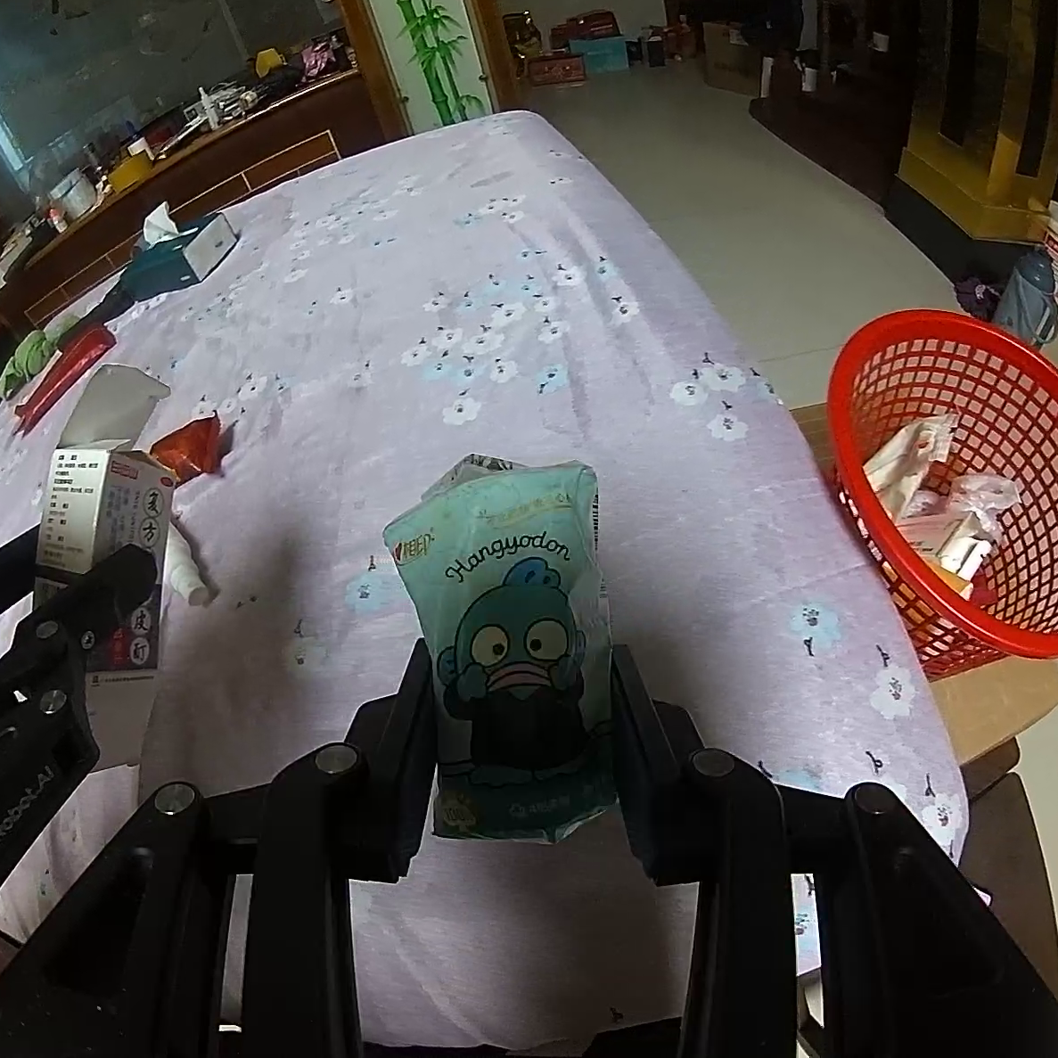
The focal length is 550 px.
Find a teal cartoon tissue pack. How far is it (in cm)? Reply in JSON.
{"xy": [496, 553], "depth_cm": 10.7}
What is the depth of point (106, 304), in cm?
54.7
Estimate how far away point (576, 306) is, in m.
0.333
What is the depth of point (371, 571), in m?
0.258
